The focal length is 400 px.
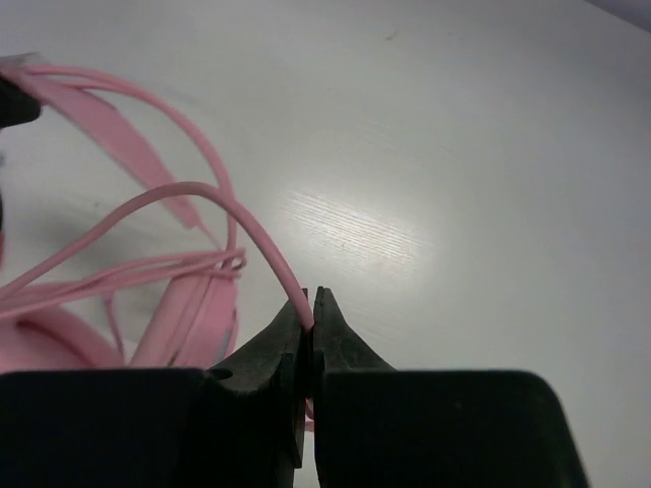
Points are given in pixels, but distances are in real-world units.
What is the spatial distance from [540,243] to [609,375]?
17.4 centimetres

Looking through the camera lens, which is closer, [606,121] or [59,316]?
[59,316]

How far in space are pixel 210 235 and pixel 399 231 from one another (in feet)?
0.66

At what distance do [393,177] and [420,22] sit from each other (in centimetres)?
21.1

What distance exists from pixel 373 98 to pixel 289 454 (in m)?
0.46

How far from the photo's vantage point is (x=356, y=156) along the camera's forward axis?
1.478ft

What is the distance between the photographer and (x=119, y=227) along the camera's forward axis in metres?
0.39

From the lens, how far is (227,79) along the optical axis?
0.44 meters

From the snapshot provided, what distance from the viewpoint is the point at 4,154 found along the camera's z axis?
382 mm

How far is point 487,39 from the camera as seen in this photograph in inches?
20.27

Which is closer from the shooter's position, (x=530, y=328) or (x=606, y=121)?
(x=530, y=328)

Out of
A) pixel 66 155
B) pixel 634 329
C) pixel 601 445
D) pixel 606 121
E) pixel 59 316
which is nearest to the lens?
pixel 59 316

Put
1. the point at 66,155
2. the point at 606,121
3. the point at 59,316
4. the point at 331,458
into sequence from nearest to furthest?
the point at 331,458, the point at 59,316, the point at 66,155, the point at 606,121

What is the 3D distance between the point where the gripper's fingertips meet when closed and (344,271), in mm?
278

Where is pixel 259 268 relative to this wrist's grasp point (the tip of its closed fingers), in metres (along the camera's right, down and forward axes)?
(-0.063, 0.003, 0.261)

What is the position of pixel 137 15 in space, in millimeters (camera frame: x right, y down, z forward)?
(-205, -250, 429)

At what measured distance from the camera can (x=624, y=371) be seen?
1.546ft

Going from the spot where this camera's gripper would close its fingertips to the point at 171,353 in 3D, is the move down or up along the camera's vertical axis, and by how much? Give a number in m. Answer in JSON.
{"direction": "down", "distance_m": 0.034}

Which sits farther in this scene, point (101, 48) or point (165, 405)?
point (101, 48)

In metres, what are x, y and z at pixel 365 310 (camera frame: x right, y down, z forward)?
(0.040, 0.067, 0.423)

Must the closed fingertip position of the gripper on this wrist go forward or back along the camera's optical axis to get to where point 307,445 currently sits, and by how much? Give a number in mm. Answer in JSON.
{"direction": "back", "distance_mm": 93}

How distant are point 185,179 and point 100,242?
10.2 cm

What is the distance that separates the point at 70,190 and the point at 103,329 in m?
0.14

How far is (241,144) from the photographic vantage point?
42.8 cm

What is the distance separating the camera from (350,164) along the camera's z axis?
1.468 ft

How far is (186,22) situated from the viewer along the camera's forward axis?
438mm

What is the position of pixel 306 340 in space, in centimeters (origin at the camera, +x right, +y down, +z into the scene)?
(-0.5, 2.4, 10.2)
